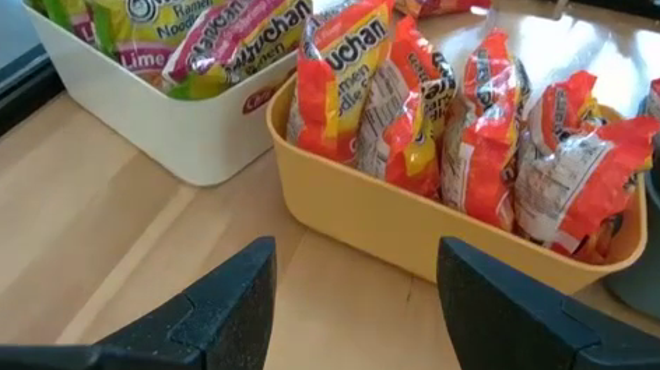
If you covered the half of the photo that does show the orange Maruchan packet at (575, 182), which half would stay visible, left or right?
Left
If a vertical crop line were drawn between the orange Maruchan packet at (575, 182) and the orange noodle pack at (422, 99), which side, left or right, should you keep to retain the orange Maruchan packet at (575, 182)?
Right
